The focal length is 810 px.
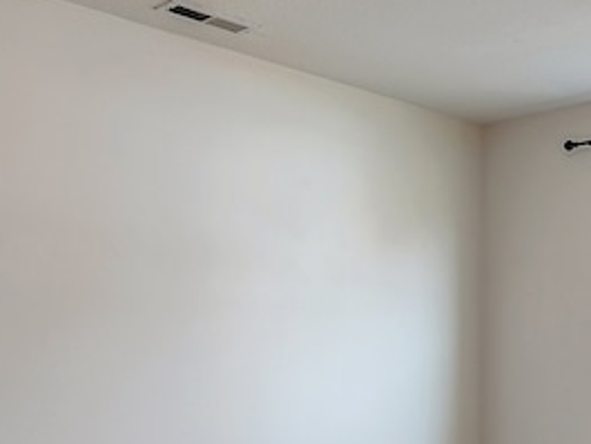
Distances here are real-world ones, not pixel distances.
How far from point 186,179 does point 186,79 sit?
0.41 meters

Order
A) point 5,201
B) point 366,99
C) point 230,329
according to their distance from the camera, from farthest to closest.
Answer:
point 366,99, point 230,329, point 5,201

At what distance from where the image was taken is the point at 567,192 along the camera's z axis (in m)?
4.15

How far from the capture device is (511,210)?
4.44 meters

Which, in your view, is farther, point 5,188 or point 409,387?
point 409,387

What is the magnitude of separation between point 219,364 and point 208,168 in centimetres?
82

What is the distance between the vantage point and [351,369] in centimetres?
388

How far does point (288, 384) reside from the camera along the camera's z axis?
362cm

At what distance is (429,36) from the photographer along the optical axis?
3300 mm

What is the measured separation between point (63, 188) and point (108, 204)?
6.7 inches

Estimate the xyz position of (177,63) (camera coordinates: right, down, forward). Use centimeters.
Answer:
(-45, -62, 342)

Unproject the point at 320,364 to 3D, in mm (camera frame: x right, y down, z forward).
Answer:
(120, 673, 3755)

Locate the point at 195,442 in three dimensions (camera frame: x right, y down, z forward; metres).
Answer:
(-0.40, 0.90, 3.29)

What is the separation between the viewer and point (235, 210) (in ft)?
11.6

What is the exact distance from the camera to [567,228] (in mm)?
4129

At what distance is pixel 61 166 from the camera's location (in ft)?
10.1

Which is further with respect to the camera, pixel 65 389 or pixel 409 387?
pixel 409 387

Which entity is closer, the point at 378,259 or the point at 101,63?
the point at 101,63

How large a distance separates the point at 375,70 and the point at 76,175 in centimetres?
143

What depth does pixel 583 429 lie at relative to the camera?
393cm

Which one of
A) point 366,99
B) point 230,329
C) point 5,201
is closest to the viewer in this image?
point 5,201

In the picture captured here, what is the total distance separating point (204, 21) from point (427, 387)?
2156mm

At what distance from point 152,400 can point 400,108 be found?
2.00 metres
